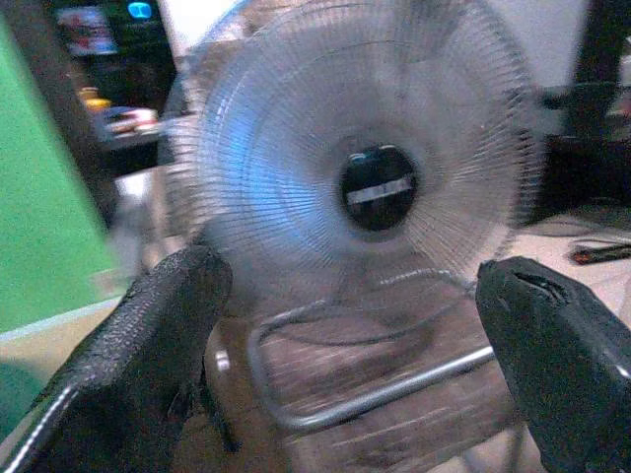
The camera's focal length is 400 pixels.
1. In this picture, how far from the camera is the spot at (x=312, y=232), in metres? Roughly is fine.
Depth: 0.40 metres.
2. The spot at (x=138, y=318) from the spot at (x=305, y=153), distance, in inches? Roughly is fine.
approx 13 inches
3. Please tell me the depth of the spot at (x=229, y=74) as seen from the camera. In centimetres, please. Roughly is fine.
That's 35 centimetres.
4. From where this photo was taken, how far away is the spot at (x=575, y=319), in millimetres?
Its depth is about 66 millimetres.
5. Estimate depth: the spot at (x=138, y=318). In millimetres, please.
66 millimetres.
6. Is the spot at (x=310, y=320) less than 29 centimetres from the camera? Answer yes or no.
no
